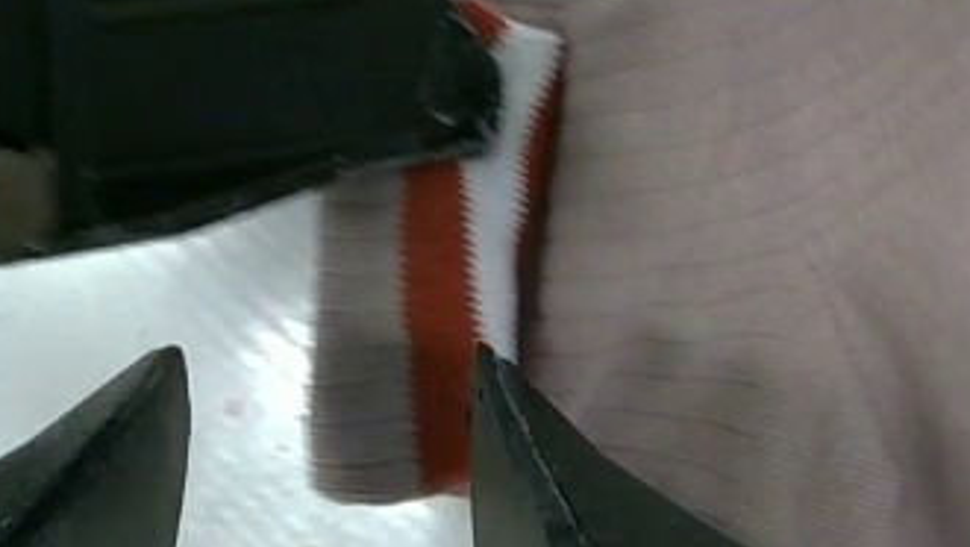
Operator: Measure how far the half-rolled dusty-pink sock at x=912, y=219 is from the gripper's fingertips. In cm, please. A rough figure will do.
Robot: 9cm
